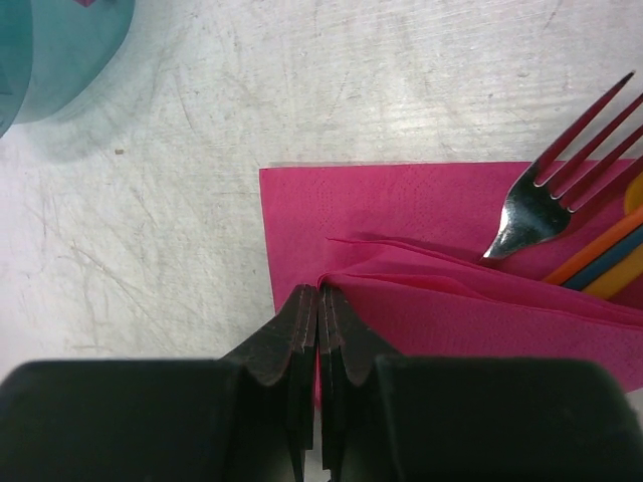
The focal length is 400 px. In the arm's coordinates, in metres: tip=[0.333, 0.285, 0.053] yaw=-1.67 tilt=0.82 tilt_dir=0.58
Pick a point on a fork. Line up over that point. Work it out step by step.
Fork: at (541, 206)
Spot straight below the gripper: (350, 268)
Offset right in the picture: about 0.069 m
Offset up in the picture: about 0.033 m
Picture right, in the arm's axes = (cos(yaw), sin(yaw)) = (cos(-1.67), sin(-1.67)) = (-0.099, -0.995)
Picture up, in the arm's axes = (-sin(yaw), cos(yaw)) = (0.995, -0.099)
Move = offset right * picture right + offset up * picture up = 0.069 * (-0.099, -0.995) + 0.033 * (0.995, -0.099) = (0.026, -0.072) m
Goal = tip + move = (0.333, 0.285) + (0.026, -0.072) = (0.359, 0.213) m
Length of the move = sqrt(0.026^2 + (-0.072)^2) = 0.077 m
Lined up before moving (within 0.02 m)? 0.077 >= 0.02, so no
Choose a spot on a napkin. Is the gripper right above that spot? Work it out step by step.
Napkin: at (396, 235)
Spot straight below the gripper: (350, 268)
Offset right in the picture: about 0.015 m
Offset up in the picture: about 0.015 m
Picture right, in the arm's axes = (cos(yaw), sin(yaw)) = (cos(-1.67), sin(-1.67)) = (-0.099, -0.995)
Picture up, in the arm's axes = (-sin(yaw), cos(yaw)) = (0.995, -0.099)
Move = offset right * picture right + offset up * picture up = 0.015 * (-0.099, -0.995) + 0.015 * (0.995, -0.099) = (0.013, -0.016) m
Goal = tip + move = (0.333, 0.285) + (0.013, -0.016) = (0.346, 0.269) m
Length of the move = sqrt(0.013^2 + (-0.016)^2) = 0.021 m
Lined up (within 0.02 m)? 0.021 >= 0.02, so no
